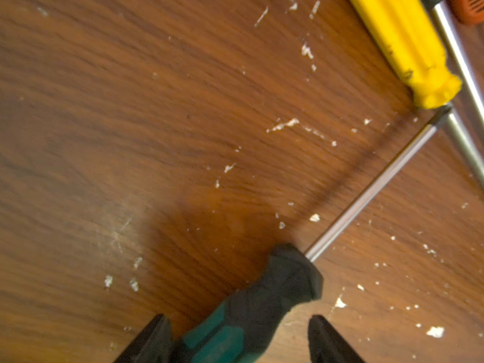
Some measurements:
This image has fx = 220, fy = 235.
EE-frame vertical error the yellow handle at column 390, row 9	Up by 0.113 meters.
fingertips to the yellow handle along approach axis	0.053 meters.
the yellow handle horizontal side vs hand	Right.
